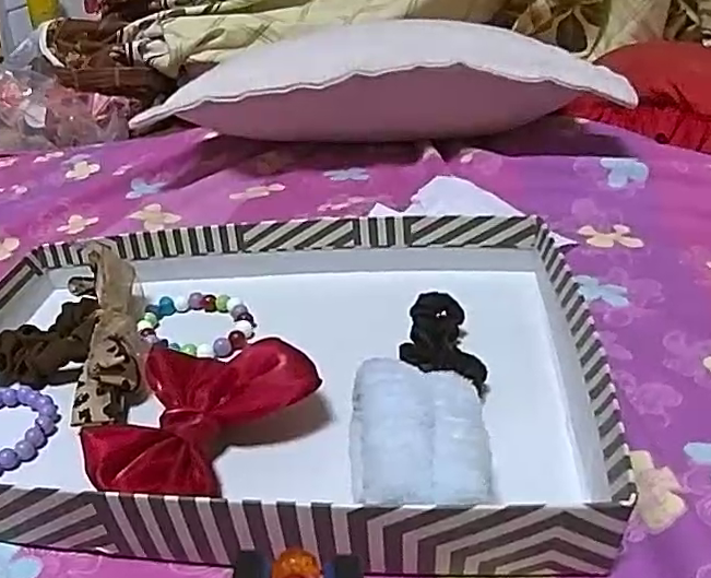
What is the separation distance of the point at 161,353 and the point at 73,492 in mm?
98

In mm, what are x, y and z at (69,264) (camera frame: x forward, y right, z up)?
(423, -191, 21)

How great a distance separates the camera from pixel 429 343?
311mm

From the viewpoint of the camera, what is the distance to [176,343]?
35.7 centimetres

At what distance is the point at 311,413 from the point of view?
293 mm

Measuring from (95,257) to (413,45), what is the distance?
332 mm

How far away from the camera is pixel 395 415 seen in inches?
8.83

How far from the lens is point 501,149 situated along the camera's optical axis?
594mm

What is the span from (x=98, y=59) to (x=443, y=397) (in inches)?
36.30

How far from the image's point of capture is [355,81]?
1.769 feet

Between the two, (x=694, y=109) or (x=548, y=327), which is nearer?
(x=548, y=327)

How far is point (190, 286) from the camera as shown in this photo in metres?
0.411

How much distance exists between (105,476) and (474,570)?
14.4 centimetres

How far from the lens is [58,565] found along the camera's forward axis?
0.222m

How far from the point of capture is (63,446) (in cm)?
28.4

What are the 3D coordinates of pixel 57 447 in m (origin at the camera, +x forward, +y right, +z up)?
(0.284, -0.139, -0.071)

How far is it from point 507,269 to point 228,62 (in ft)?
1.132

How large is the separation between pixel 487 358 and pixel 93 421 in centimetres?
18.9

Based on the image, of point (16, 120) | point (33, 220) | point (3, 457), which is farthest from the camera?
point (16, 120)

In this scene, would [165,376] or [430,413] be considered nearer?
[430,413]

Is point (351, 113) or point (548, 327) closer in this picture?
point (548, 327)

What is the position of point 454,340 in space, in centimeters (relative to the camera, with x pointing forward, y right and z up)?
(32.4, 4.9, -2.4)

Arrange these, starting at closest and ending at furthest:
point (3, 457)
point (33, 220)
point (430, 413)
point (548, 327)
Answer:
point (430, 413) < point (3, 457) < point (548, 327) < point (33, 220)
